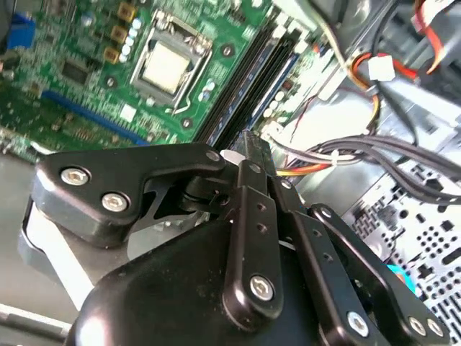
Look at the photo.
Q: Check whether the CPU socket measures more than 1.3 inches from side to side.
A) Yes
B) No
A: A
